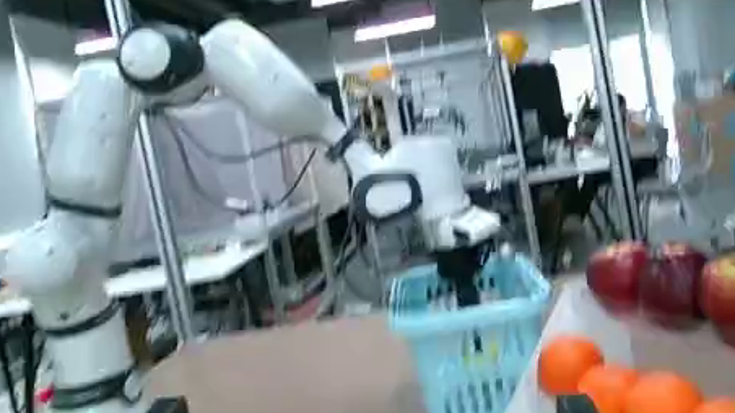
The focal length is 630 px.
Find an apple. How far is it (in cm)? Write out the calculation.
Location: (669, 283)
Opposite edges: (667, 325), (676, 242)
Apparent size = sqrt((676 - 667)**2 + (325 - 242)**2) = 83 px
Real size ~ 8.2 cm
Depth = focal length * real size / apparent size = 630 * 8.2 / 83 = 62.2 cm
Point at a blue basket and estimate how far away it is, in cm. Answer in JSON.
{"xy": [470, 352], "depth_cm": 84.4}
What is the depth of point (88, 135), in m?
0.874
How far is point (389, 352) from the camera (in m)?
1.311
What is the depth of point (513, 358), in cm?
84.6
